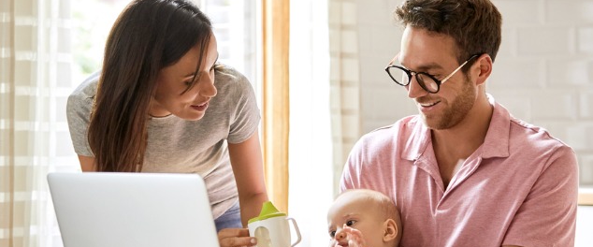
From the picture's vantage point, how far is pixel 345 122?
3894mm

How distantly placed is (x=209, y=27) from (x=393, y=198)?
0.54 m

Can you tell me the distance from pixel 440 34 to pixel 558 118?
206cm

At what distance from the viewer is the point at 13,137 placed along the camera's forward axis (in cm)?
258

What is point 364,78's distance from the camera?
4.10 m

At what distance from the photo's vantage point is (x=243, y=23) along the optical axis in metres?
3.67

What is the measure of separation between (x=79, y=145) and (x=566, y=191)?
3.52 ft

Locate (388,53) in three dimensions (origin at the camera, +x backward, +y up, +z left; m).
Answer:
(-4.09, 0.29, -0.39)

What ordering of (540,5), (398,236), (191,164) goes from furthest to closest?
1. (540,5)
2. (191,164)
3. (398,236)

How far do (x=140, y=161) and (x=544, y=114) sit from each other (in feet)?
7.00

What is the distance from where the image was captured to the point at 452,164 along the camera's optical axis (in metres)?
2.01

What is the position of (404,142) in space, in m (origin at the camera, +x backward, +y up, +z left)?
(-2.09, -0.04, -0.23)

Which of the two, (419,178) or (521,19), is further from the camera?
(521,19)

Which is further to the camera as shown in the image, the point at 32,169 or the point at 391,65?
the point at 32,169

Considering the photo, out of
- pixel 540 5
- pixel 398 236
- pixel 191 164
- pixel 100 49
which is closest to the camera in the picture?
pixel 398 236

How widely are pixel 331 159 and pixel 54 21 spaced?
1.47 m

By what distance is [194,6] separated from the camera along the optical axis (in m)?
2.12

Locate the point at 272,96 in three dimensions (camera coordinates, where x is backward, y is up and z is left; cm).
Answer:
(-379, 10, 9)

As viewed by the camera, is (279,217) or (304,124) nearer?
(279,217)

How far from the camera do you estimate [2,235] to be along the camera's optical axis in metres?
2.56

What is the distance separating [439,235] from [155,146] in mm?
760

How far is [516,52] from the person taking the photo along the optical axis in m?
3.88

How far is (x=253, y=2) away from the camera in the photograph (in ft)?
12.1
